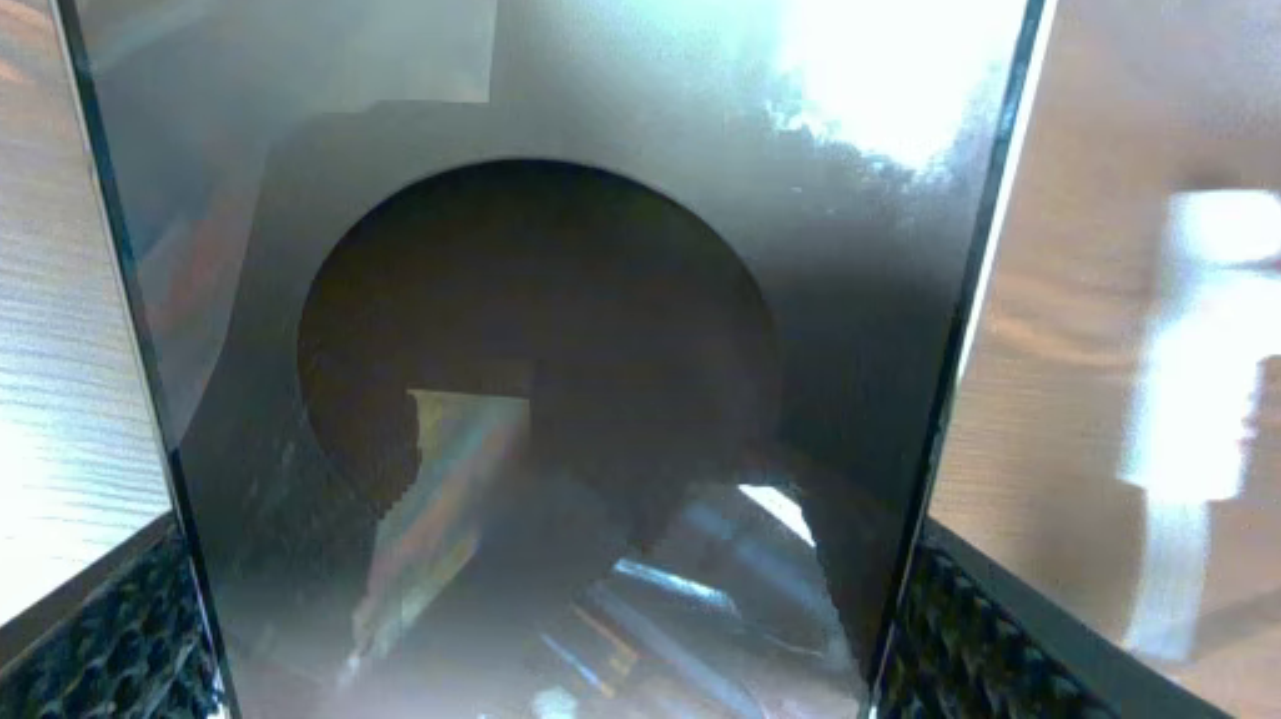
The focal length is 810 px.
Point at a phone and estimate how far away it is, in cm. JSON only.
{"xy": [553, 91], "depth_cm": 7.2}
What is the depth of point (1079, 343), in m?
0.513
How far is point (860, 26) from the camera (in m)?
0.068
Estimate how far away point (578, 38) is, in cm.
7.0
